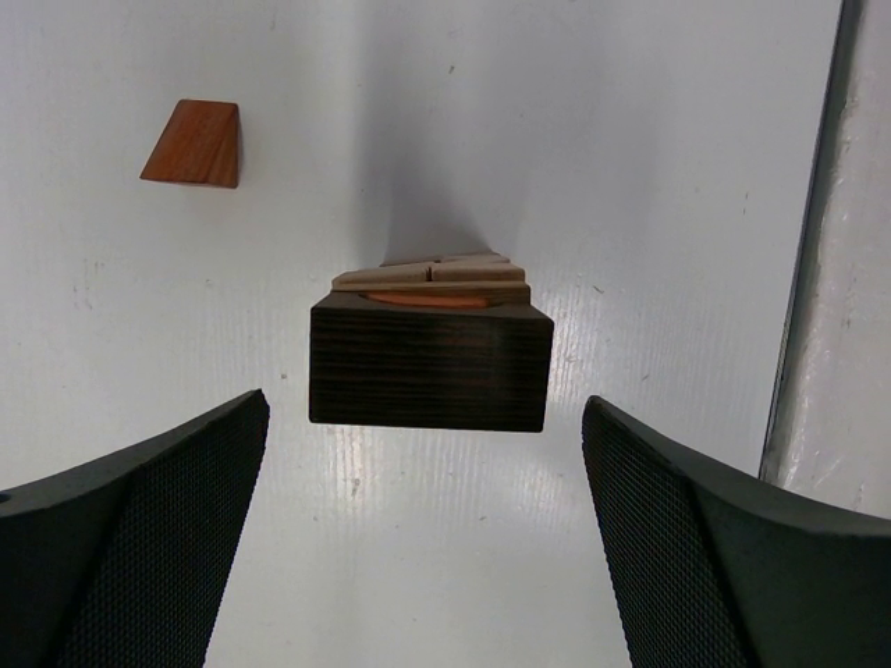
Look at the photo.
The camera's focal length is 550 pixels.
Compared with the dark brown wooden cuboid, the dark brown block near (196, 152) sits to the left in the photo.
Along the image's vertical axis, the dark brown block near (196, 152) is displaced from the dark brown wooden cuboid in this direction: up.
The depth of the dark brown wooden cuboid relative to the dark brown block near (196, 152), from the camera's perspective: closer.
